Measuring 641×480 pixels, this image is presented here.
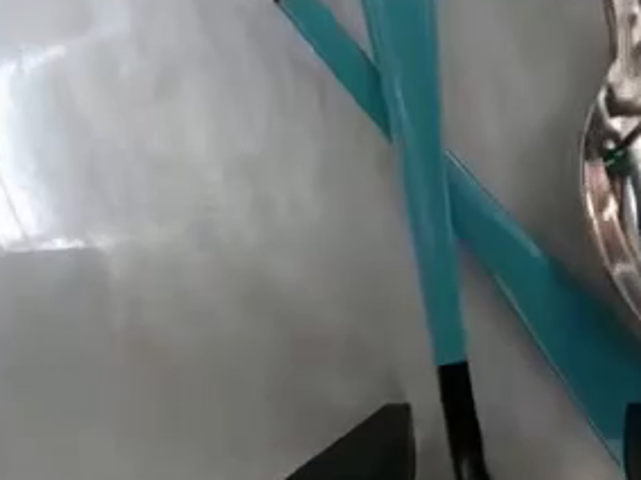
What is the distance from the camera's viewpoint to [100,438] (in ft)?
0.378

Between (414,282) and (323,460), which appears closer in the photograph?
(323,460)

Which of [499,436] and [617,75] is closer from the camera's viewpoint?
[617,75]

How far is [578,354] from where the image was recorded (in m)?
0.104

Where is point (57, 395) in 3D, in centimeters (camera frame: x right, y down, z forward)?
(-3.8, 2.3, 11.4)

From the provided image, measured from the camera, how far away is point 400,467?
0.090 m

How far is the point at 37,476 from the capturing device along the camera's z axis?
0.379 ft

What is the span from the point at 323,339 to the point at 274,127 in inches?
1.29

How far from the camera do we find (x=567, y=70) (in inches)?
4.31

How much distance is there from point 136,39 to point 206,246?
0.030m

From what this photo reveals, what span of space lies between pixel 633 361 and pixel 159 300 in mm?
72

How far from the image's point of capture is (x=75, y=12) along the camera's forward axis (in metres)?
0.108

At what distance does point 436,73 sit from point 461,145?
0.014 metres

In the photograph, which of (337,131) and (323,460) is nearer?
(323,460)

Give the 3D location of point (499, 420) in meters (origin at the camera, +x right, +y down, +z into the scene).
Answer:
(0.029, 0.030, 0.116)

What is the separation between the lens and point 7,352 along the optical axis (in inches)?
4.45

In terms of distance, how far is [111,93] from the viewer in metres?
0.110

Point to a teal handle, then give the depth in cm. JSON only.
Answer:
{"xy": [438, 325], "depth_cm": 10.5}
